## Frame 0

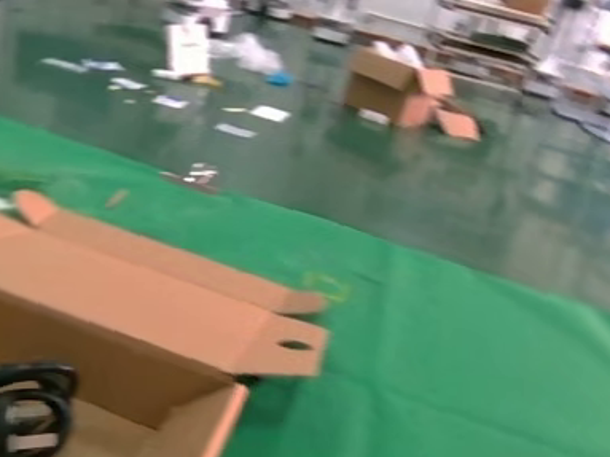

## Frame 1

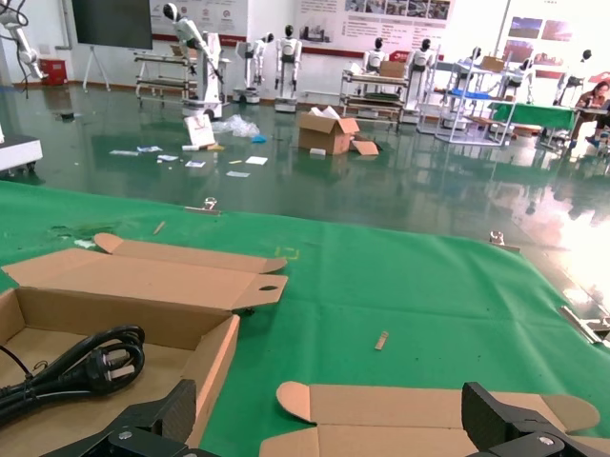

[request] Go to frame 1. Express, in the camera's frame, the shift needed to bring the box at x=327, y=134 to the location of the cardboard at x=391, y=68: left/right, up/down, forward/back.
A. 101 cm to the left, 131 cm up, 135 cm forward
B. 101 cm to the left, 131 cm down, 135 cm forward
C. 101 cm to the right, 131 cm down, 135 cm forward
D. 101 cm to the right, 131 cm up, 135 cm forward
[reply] D
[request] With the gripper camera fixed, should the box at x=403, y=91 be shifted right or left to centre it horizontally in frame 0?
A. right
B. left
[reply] B
